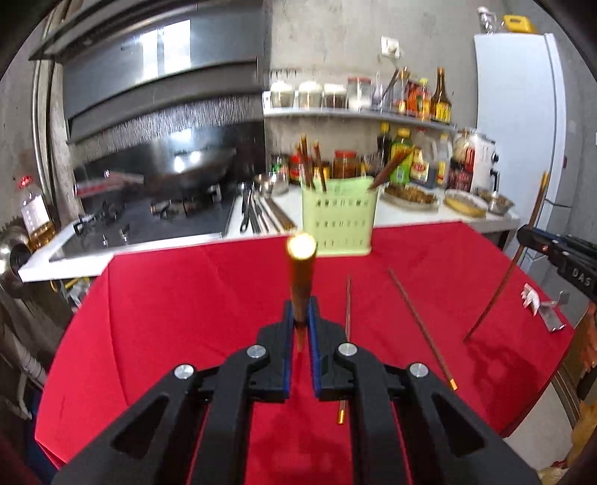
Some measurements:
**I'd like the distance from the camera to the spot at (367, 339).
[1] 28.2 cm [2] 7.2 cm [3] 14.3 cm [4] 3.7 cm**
[1] 28.2 cm

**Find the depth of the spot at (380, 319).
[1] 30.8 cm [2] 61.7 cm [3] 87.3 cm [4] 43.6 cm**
[1] 30.8 cm

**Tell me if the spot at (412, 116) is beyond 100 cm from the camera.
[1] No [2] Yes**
[1] No

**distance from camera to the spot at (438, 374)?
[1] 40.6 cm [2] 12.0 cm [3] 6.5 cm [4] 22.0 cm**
[4] 22.0 cm

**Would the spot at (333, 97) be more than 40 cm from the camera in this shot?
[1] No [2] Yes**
[2] Yes

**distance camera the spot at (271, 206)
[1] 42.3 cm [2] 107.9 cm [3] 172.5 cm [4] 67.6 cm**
[4] 67.6 cm

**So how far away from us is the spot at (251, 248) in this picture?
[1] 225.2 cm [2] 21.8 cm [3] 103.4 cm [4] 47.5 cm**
[4] 47.5 cm

